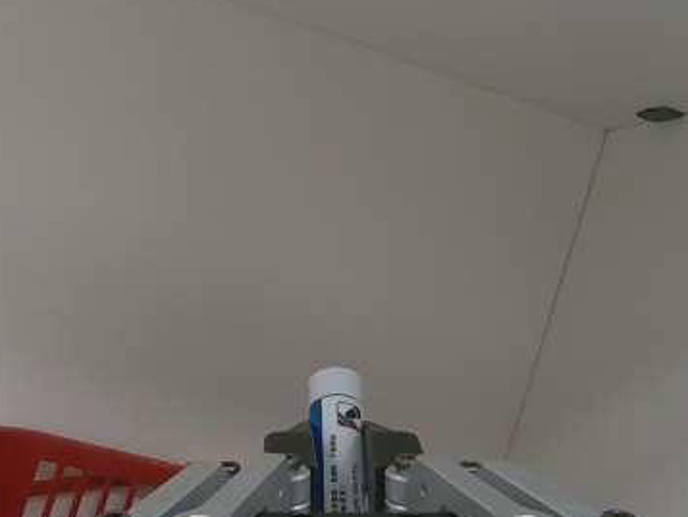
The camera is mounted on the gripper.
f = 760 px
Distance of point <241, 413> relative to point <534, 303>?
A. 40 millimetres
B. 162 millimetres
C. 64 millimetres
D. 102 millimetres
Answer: B.
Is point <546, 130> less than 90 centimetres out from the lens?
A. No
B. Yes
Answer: B.
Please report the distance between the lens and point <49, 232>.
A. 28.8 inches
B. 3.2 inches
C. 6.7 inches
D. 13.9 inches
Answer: D.
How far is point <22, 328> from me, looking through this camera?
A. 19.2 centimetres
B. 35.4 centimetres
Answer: B.
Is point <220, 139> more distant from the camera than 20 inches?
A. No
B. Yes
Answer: A.
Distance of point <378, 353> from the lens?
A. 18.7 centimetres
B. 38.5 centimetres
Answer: B.
